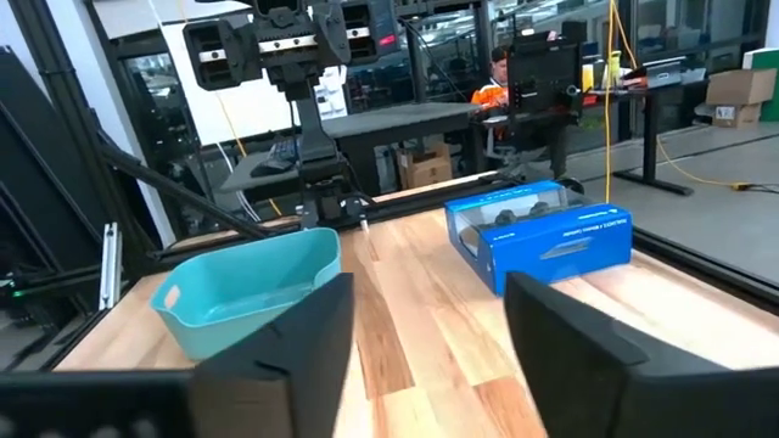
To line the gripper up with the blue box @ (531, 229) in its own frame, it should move 14 cm to the right and 11 cm down.
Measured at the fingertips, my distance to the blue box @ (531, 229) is 36 cm.
